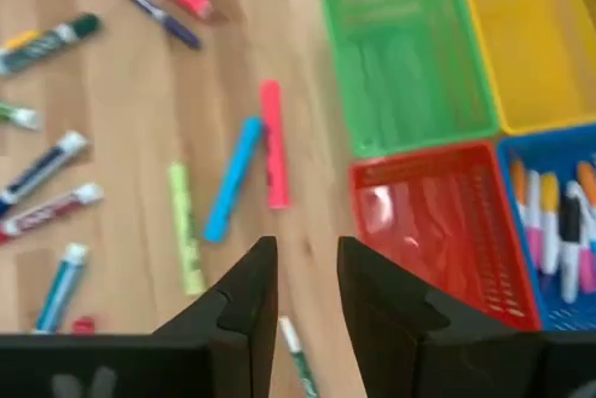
**Given the gripper's current pointing direction, how far ahead of the fingertips is the blue basket at (583, 221)?**
19.6 centimeters

**left or right to line up w/ the blue basket at (583, 221)?**
Right

**From the wrist camera view, how far is the green-and-white marker at (299, 350) from the fingertips?**
25.6 centimeters

